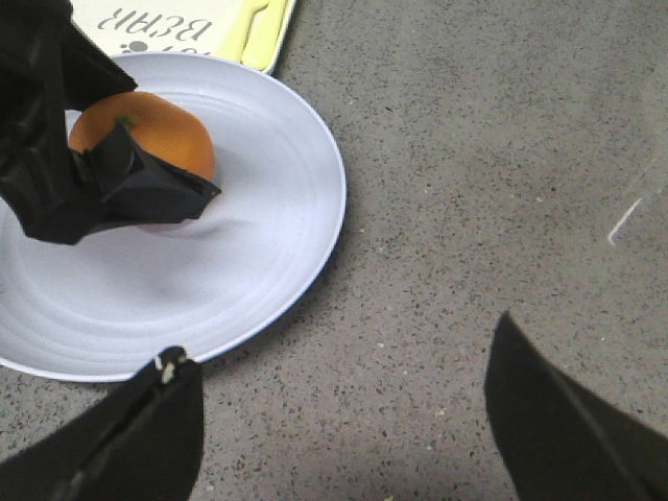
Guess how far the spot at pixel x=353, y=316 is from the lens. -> around 28.1 cm
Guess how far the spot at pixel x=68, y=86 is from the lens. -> around 26.7 cm
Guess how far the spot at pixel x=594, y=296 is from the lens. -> around 29.6 cm
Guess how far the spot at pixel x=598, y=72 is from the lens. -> around 41.2 cm
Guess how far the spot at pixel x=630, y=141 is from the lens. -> around 37.0 cm
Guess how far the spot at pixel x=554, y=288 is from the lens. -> around 29.8 cm
